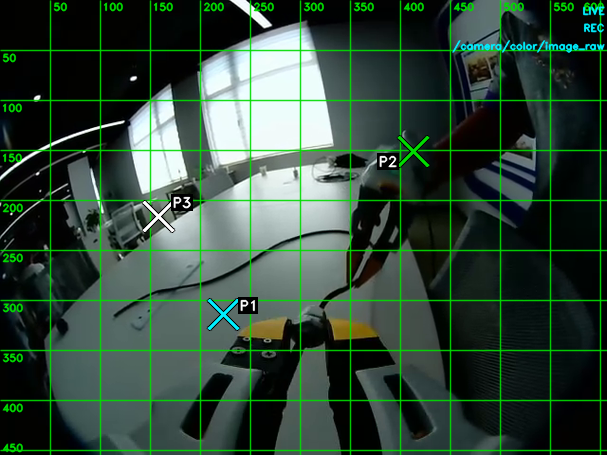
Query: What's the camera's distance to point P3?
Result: 2.86 m.
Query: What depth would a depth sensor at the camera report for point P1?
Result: Depth: 0.34 m.
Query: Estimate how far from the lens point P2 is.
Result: It's 0.18 m away.
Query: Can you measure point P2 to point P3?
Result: Best guess: 3.84 m.
